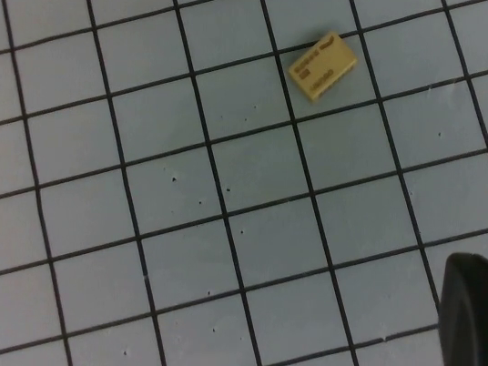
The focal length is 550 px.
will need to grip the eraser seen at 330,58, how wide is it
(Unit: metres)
0.024 m
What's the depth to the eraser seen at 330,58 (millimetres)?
312 mm
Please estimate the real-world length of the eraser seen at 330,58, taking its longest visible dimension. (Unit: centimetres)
3.6 cm
